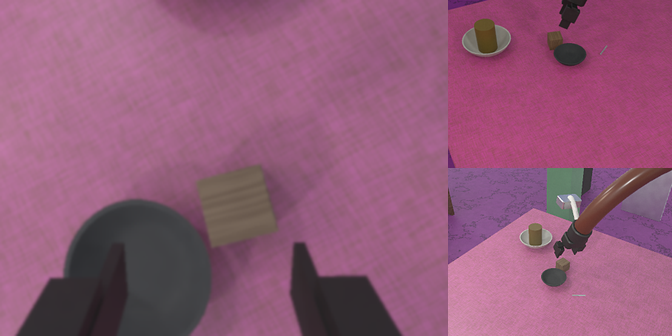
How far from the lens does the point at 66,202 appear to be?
23.3cm

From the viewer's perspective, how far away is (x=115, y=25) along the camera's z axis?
0.759 feet

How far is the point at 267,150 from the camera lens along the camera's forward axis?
22.2cm

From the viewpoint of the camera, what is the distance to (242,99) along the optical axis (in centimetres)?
22.4

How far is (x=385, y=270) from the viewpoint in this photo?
0.708 ft

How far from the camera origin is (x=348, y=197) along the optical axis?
0.714 feet
